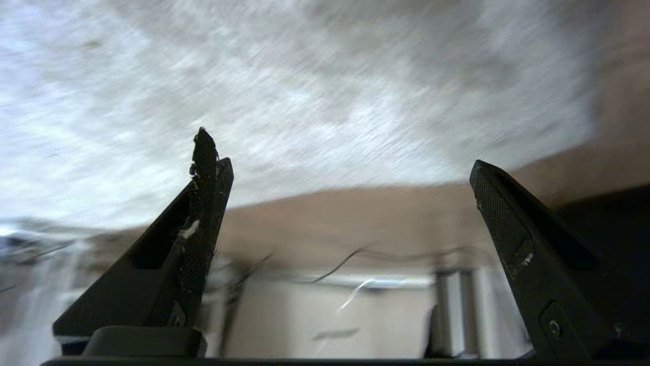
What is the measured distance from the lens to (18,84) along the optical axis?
23.0 cm

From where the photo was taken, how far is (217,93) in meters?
0.23

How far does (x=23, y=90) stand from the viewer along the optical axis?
0.776 feet

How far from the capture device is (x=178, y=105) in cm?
25.0

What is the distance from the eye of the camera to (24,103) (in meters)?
0.25
